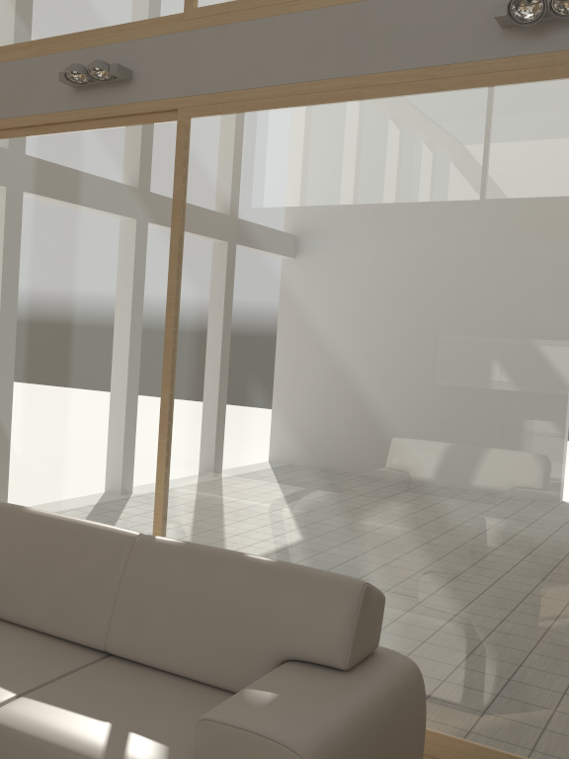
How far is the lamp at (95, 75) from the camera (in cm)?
425.1
